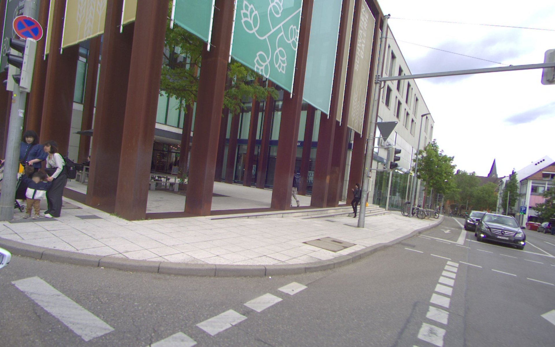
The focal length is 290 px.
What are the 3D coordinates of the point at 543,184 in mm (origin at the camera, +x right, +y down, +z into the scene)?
(61410, 821, 66308)

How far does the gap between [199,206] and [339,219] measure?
283 inches

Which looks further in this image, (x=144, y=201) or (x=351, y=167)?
(x=351, y=167)

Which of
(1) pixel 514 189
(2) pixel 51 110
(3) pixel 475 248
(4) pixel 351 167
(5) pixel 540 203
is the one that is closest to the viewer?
(2) pixel 51 110

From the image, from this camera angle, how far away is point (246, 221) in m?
8.42

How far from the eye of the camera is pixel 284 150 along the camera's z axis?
11889mm

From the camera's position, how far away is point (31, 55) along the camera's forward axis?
4975mm

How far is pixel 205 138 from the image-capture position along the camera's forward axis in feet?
26.6

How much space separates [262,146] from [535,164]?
85.4 metres

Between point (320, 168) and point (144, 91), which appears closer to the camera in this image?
point (144, 91)

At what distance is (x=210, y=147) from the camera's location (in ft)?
26.3

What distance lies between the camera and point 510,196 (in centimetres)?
7316

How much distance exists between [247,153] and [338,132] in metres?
12.2

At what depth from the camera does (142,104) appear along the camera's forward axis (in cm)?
635

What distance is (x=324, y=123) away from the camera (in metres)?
14.9

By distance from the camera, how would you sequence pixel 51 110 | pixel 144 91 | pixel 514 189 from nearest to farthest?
pixel 144 91 < pixel 51 110 < pixel 514 189

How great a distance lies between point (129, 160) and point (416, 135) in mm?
47097

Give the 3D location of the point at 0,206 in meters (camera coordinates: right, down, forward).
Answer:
(-5.01, 0.44, 5.14)

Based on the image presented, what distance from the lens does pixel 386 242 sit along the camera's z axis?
9.02 meters

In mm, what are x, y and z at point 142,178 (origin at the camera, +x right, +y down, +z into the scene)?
(-3072, -53, 6453)

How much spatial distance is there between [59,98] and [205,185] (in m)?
6.59

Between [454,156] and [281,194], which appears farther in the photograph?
[454,156]

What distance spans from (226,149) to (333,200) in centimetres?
1794
